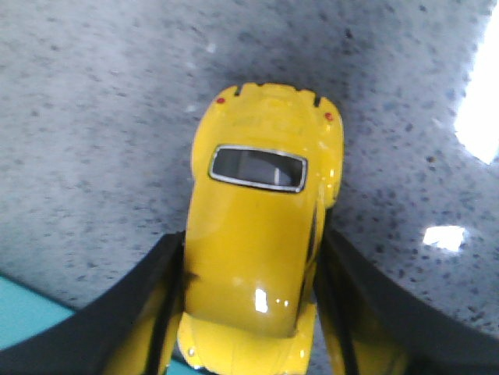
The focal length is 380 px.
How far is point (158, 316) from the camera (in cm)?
9.0
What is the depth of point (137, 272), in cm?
9.2
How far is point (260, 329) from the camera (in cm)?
10.4
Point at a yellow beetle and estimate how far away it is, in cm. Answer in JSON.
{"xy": [267, 148], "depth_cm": 10.7}
